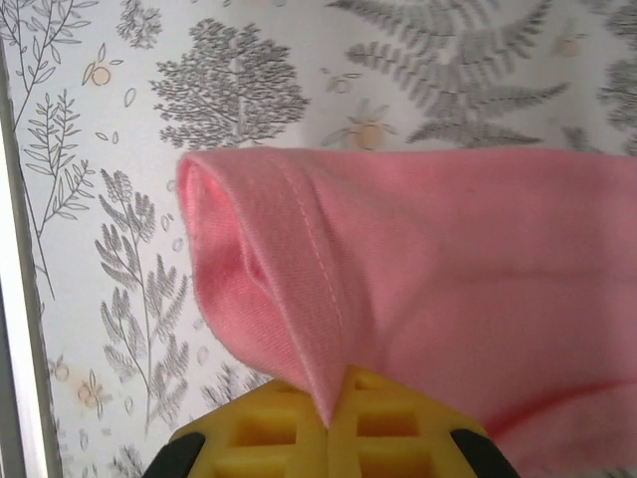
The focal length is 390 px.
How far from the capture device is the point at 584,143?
17.4cm

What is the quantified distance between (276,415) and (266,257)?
2.9 cm

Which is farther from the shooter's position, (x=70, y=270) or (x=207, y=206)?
(x=70, y=270)

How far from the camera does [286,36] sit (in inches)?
6.44

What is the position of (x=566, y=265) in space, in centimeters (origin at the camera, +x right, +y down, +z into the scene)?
(10.4, 1.1, 16.3)

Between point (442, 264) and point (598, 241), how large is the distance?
0.240ft

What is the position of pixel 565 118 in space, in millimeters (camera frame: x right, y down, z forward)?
(110, -54, 174)

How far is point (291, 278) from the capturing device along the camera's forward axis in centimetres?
7.5

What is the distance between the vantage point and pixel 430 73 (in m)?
0.168

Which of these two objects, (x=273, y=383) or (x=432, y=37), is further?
(x=432, y=37)

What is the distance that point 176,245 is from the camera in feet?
0.531

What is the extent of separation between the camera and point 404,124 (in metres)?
0.168

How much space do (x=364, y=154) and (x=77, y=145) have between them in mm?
118

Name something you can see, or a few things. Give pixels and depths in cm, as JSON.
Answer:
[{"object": "shirt", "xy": [458, 259], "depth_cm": 15.3}]

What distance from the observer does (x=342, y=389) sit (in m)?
0.077

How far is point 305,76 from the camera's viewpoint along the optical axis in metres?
0.164

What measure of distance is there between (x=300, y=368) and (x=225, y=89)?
0.130m
